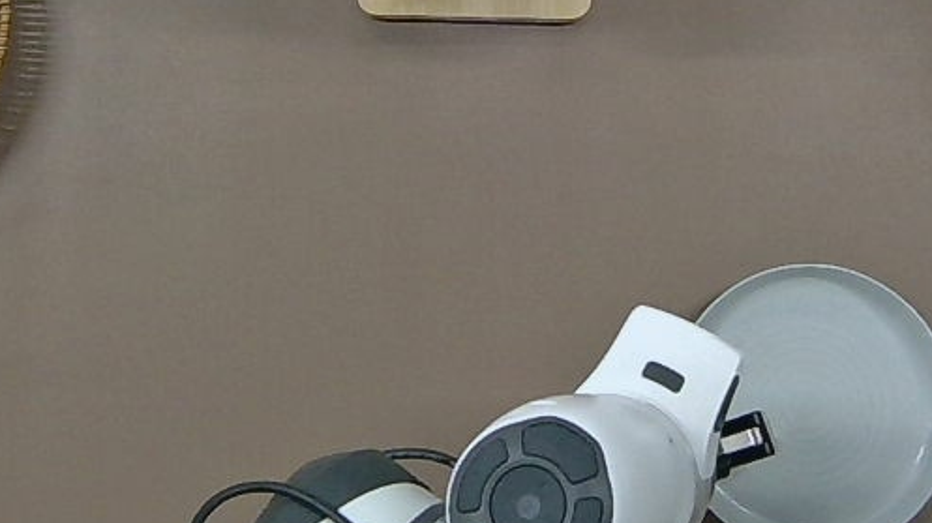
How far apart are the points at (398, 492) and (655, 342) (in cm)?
15.3
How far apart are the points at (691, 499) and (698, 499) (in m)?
0.022
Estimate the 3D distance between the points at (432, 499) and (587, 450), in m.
0.118
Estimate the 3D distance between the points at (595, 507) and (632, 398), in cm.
12.7
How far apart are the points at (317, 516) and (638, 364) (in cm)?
18.0
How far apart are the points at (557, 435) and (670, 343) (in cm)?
14.9
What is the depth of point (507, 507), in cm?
52.6
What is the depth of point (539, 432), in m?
0.536
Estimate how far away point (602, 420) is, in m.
0.555
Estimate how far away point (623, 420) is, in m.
0.572
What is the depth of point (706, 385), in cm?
65.8
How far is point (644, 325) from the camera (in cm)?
67.8
